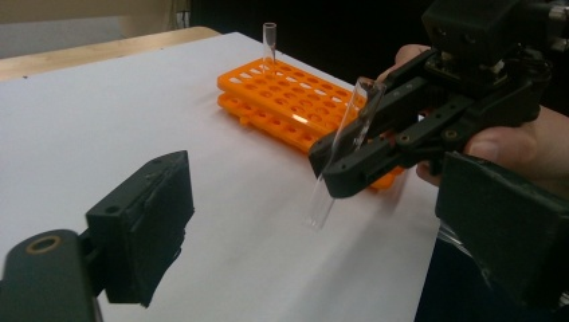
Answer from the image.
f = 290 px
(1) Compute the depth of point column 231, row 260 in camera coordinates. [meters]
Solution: 0.234 m
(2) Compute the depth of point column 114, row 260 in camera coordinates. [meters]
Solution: 0.062 m
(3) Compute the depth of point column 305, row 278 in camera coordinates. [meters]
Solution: 0.235 m
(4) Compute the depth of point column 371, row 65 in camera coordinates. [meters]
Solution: 1.054 m
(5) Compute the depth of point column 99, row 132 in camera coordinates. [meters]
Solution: 0.312 m
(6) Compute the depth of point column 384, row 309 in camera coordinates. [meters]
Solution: 0.229 m
